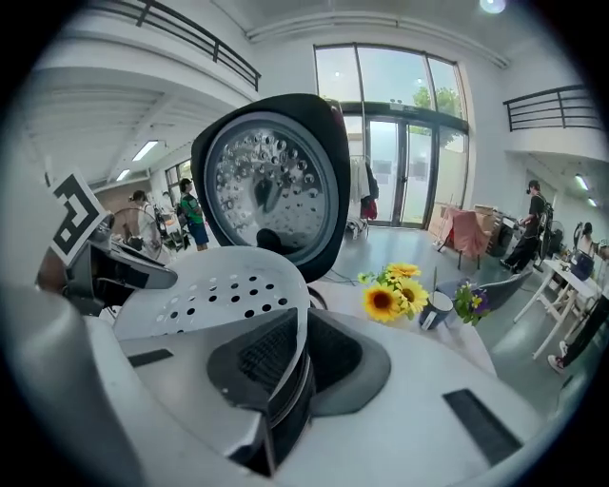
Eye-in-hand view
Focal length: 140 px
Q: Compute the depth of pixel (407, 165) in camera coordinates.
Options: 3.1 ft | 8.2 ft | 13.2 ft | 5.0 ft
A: 8.2 ft
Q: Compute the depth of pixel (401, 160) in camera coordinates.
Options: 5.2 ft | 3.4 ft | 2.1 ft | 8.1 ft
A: 8.1 ft
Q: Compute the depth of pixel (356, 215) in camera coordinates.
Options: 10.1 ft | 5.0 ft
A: 10.1 ft
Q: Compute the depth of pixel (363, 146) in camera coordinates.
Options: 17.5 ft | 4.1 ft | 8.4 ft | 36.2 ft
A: 8.4 ft
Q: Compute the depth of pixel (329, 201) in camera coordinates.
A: 0.5 ft
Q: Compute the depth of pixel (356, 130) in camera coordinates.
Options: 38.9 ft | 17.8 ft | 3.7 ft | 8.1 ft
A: 8.1 ft
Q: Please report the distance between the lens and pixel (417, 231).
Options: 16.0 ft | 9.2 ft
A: 9.2 ft
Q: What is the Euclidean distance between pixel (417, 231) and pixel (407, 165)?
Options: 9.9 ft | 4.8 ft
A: 4.8 ft
